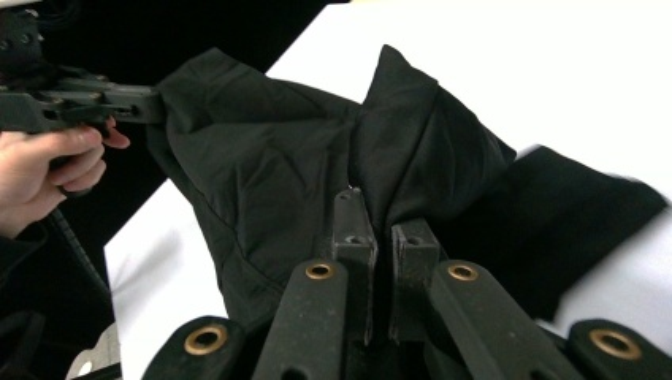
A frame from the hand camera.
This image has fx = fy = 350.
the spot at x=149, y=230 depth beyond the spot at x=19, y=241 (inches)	6
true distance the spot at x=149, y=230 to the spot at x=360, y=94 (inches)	13
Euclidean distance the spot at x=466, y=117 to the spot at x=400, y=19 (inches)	12
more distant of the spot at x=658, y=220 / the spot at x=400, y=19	spot at x=400, y=19
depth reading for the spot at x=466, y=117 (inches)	5
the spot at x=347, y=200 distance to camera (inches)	4
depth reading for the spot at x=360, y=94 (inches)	14
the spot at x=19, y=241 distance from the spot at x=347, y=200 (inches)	14
